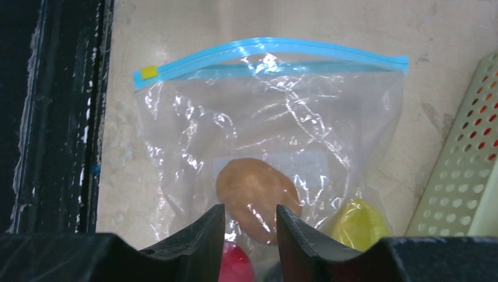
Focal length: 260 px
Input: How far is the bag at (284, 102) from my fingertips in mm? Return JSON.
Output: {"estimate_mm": 170}
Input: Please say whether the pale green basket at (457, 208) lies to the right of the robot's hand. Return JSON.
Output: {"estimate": true}
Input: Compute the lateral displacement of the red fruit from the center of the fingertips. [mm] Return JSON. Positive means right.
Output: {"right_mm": -8}
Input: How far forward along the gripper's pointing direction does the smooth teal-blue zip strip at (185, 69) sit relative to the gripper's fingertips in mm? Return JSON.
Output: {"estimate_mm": 117}
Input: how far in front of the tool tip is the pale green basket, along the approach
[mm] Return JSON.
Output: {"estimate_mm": 40}
